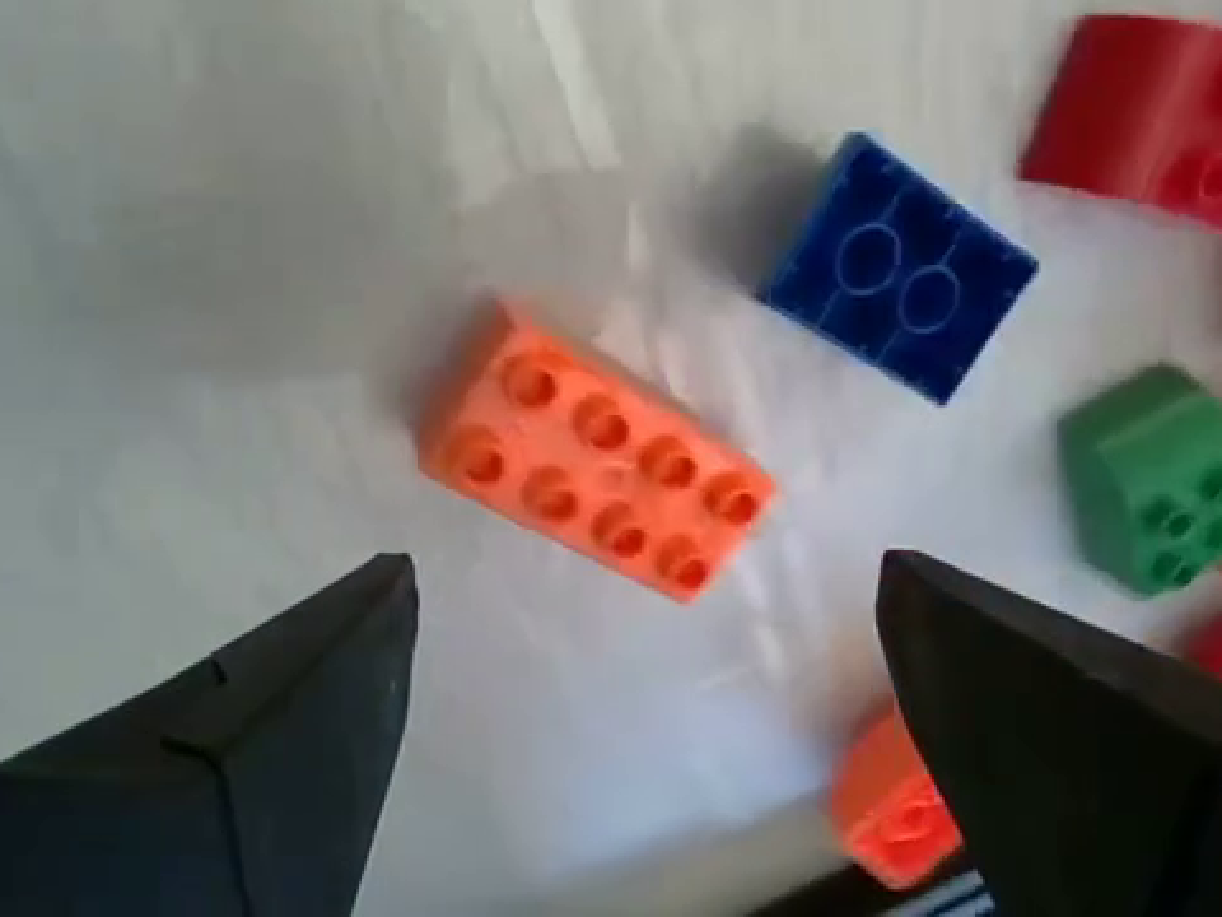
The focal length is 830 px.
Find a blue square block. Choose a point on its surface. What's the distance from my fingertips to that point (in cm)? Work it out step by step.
Where the fingertips would meet: at (640, 597), depth ≈ 10.9 cm
Blue square block: at (899, 268), depth ≈ 15.0 cm
Forward = object depth - fingertip depth = 15.0 - 10.9 = 4.1 cm
Right of the fingertips ≈ 5.1 cm
Down from the fingertips ≈ -5.2 cm
Distance = sqrt(forward^2 + right^2 + down^2) = sqrt(4.1^2 + 5.1^2 + (-5.2)^2) = 8.4 cm
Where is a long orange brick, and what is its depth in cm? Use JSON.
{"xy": [596, 480], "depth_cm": 15.4}
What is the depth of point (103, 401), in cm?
14.5
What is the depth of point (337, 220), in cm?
14.3
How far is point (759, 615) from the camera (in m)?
0.20
